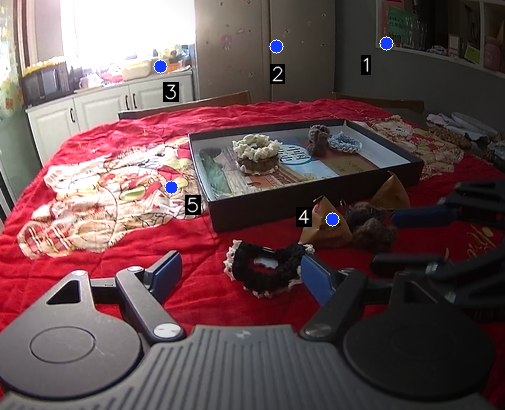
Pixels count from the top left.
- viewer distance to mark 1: 109.5cm
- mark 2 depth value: 134.6cm
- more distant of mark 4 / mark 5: mark 5
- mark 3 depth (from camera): 165.7cm
